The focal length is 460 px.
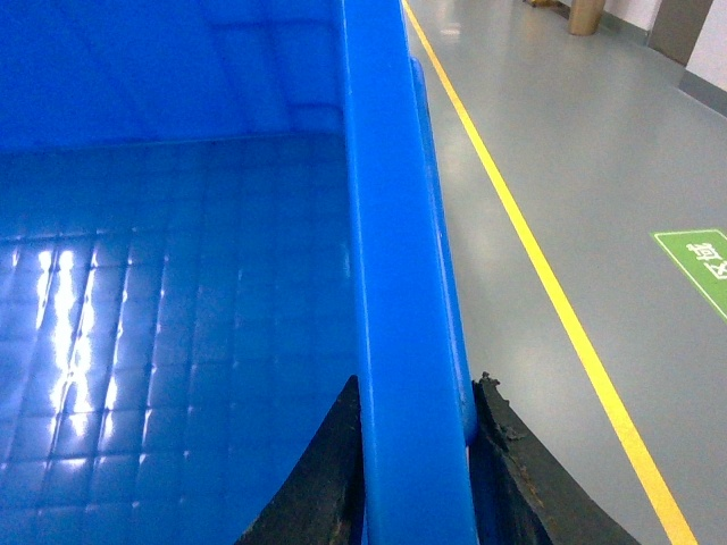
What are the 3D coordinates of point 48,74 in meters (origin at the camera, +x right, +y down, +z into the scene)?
(-0.174, -0.112, 0.242)

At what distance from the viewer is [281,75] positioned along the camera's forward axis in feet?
0.804

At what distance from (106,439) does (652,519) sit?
1208mm

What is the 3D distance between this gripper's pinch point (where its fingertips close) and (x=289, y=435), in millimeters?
138

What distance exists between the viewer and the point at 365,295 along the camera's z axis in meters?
0.078

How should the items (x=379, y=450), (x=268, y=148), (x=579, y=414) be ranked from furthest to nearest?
(x=579, y=414), (x=268, y=148), (x=379, y=450)

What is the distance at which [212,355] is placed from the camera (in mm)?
234

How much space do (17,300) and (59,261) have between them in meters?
0.030

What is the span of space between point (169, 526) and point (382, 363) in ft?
0.617

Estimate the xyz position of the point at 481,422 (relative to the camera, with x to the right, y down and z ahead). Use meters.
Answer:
(0.019, 0.024, 0.078)

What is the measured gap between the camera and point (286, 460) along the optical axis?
215 millimetres

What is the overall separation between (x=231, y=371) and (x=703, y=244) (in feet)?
6.389

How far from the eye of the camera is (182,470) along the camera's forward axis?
0.212 meters

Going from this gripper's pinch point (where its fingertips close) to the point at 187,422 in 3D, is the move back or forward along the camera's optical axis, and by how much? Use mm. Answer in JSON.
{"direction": "forward", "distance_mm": 119}

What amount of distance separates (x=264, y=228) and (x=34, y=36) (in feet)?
0.487

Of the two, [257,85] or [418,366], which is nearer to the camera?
[418,366]

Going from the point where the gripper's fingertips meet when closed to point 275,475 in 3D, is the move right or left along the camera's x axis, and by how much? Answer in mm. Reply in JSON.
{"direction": "left", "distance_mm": 54}

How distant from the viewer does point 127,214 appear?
0.268 meters

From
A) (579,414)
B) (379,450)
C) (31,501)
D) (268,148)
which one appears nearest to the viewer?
(379,450)

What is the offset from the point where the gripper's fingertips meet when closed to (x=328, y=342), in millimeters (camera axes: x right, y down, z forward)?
(-32, 9, 137)

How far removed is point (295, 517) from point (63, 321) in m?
0.245

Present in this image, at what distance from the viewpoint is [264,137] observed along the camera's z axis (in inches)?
11.00

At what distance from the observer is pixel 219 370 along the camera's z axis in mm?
230

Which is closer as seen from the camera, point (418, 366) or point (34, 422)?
point (418, 366)

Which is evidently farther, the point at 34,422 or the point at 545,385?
the point at 545,385

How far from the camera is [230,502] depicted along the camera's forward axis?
0.208 meters

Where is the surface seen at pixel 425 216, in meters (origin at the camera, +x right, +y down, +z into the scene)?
(0.010, -0.012, 0.084)
